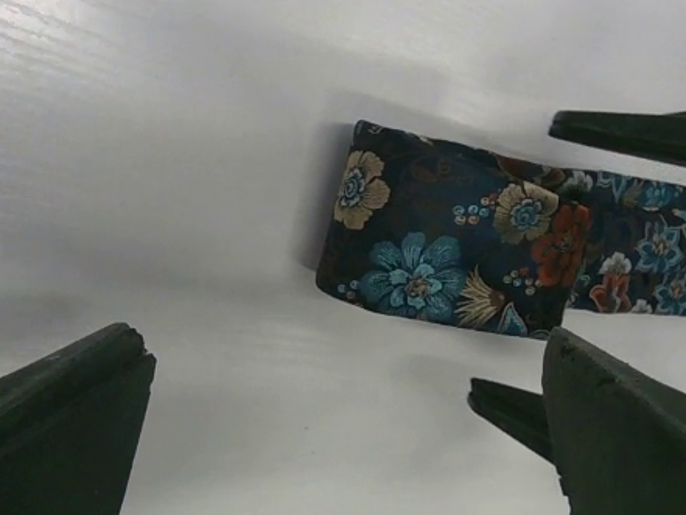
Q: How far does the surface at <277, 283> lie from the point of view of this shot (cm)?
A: It's 23.0 centimetres away.
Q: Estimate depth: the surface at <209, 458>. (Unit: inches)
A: It's about 9.1 inches away.
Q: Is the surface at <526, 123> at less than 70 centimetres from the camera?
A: yes
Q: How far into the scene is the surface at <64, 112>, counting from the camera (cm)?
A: I'd say 18.1 centimetres.
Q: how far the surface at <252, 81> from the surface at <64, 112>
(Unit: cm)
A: About 5.6 centimetres apart.
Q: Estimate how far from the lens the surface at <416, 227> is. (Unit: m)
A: About 0.199 metres.
